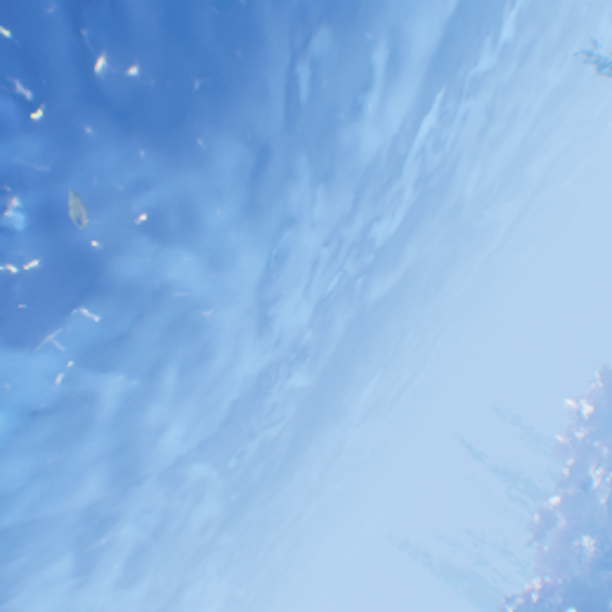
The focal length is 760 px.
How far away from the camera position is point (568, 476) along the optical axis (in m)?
25.9

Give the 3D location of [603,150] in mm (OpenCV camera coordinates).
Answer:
(25191, -13259, 63965)

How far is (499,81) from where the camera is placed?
87.8 feet

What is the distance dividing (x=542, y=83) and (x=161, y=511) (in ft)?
76.6

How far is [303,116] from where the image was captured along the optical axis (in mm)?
16063

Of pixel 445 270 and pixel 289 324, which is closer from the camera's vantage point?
pixel 289 324

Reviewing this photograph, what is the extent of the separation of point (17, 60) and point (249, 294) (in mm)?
10387

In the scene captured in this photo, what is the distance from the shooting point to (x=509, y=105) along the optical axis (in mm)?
29692

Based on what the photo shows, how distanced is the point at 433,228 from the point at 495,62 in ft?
24.8

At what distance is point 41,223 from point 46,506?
779cm

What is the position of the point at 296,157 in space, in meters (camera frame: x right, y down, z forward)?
(-0.22, -3.34, 16.85)

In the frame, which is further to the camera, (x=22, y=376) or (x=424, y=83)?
(x=424, y=83)

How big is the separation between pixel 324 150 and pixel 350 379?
17.3m

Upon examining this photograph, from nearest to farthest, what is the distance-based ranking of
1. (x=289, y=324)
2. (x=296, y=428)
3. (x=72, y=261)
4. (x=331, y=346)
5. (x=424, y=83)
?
1. (x=72, y=261)
2. (x=424, y=83)
3. (x=289, y=324)
4. (x=331, y=346)
5. (x=296, y=428)

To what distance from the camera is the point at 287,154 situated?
16415mm

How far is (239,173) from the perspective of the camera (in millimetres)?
15170

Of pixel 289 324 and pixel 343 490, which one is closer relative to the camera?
pixel 289 324

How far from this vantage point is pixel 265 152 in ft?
51.1

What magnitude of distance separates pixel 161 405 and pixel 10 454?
479 centimetres

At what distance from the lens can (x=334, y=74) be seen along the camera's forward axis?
16132 millimetres

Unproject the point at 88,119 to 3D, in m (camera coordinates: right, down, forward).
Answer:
(-3.10, -2.67, 10.74)

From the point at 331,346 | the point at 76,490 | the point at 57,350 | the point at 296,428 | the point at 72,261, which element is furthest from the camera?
the point at 296,428

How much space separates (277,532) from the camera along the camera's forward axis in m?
39.4
